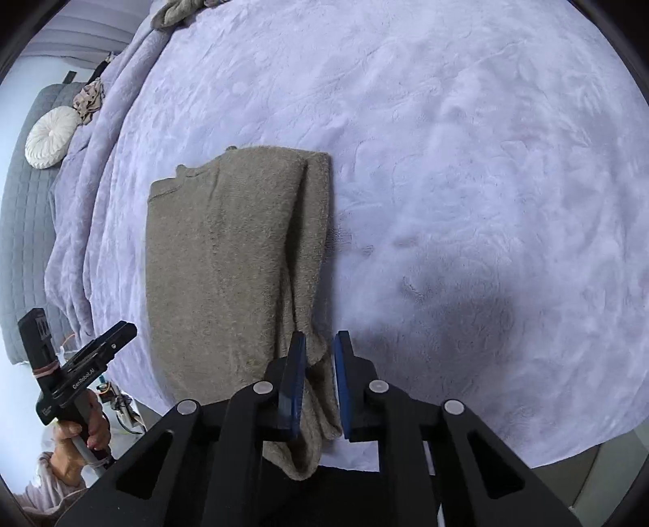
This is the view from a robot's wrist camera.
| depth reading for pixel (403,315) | 5.5 inches. |
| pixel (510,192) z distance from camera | 4.2 inches. |
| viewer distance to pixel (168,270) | 8.3 inches. |
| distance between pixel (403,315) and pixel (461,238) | 2.2 inches. |
